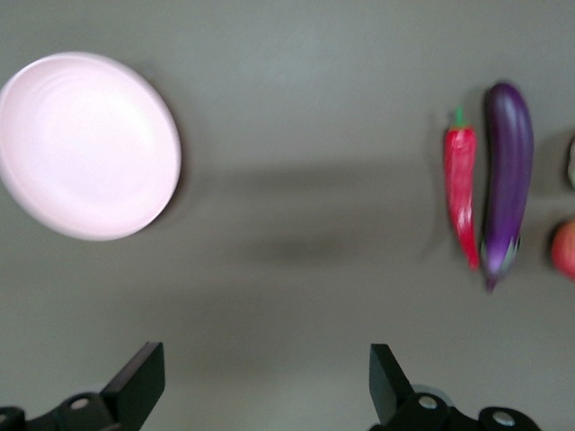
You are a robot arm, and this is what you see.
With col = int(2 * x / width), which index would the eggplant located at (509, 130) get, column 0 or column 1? Column 1
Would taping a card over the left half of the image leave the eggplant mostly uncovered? Yes
